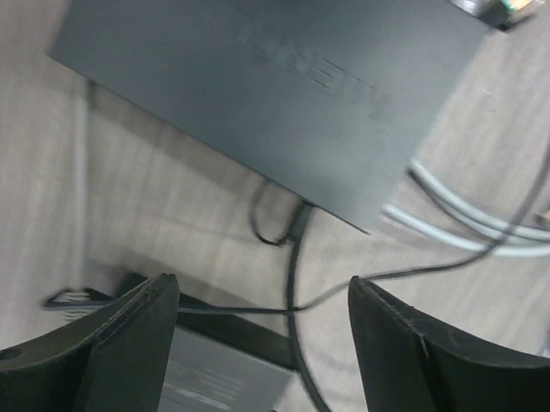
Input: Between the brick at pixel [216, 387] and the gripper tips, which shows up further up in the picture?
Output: the gripper tips
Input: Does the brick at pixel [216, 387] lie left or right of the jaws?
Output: left
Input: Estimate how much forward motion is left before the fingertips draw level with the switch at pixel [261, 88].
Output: approximately 0.074 metres
